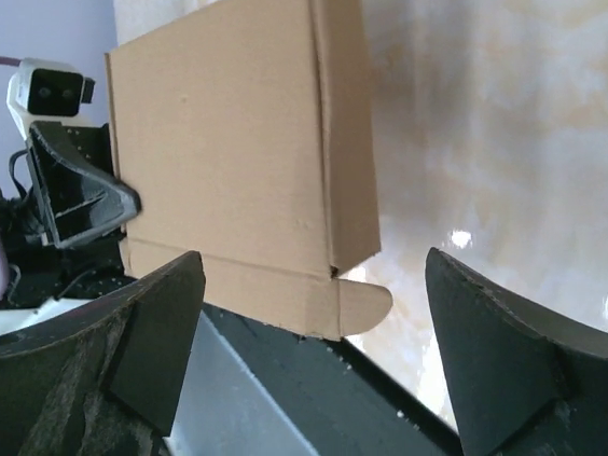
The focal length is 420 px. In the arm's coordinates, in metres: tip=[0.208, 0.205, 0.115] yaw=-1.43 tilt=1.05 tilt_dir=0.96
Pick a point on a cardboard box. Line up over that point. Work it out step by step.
Cardboard box: pixel (242, 119)
Where the gripper would land: (482, 212)
Offset right in the picture ~ -0.074 m
Offset up in the picture ~ 0.045 m
Picture right, in the arm's axes = (cos(yaw), sin(yaw)) = (cos(-1.43), sin(-1.43)) = (0.140, -0.990)
Picture up, in the arm's axes = (-sin(yaw), cos(yaw)) = (0.990, 0.140)
Move = offset right * picture right + offset up * picture up = -0.074 * (0.140, -0.990) + 0.045 * (0.990, 0.140) = (0.034, 0.080) m
Goal = tip + move = (0.208, 0.205) + (0.034, 0.080) = (0.242, 0.285) m
Length of the move = sqrt(0.034**2 + 0.080**2) = 0.087 m
Lined up before moving (within 0.02 m)? 0.087 >= 0.02, so no
